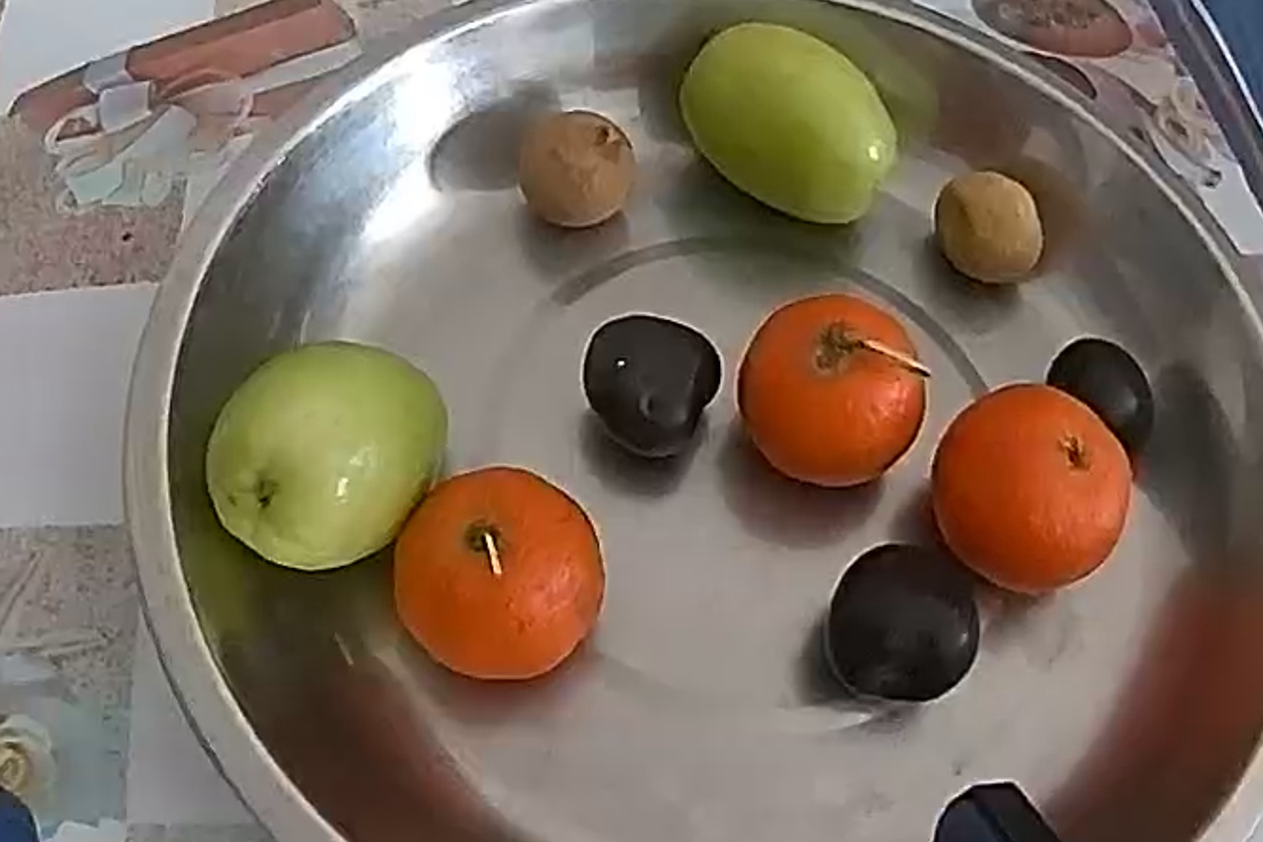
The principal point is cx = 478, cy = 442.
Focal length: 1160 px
What are the coordinates, in millimetres, of the green apple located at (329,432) in a camera-centered frame with axes x right, y down, z forward? (-24, -7, 192)
